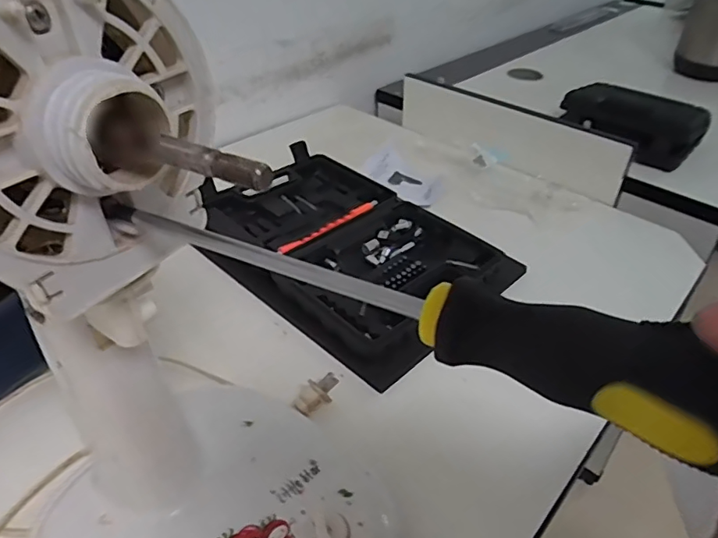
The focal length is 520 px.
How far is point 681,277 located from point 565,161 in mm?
232

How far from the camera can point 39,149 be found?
0.157 meters

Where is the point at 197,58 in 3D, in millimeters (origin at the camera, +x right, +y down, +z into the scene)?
(-59, -78, 198)

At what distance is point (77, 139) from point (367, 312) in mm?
372

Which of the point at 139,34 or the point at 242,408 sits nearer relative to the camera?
the point at 139,34

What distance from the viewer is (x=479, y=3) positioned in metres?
1.268

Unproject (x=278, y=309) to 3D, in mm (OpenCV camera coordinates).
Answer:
(-84, 43, 556)

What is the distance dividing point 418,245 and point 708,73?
97.2cm

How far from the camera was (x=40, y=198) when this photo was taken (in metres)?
0.166

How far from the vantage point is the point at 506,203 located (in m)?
0.730

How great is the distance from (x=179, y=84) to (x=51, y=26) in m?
0.048

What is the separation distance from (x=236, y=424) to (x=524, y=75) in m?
1.048

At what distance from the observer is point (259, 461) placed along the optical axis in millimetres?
372

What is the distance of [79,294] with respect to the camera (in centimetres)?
18.6

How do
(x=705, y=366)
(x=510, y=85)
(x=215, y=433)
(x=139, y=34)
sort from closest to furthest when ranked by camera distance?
(x=705, y=366)
(x=139, y=34)
(x=215, y=433)
(x=510, y=85)

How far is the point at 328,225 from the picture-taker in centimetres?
63.3

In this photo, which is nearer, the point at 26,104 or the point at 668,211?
the point at 26,104

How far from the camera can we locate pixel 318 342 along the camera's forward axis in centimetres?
52.0

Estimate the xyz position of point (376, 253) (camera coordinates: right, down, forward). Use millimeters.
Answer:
(21, -18, 596)

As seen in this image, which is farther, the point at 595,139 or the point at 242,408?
the point at 595,139

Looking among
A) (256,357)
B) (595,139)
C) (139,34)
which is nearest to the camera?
(139,34)

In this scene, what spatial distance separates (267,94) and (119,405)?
0.710 m

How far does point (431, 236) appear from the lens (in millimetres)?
631
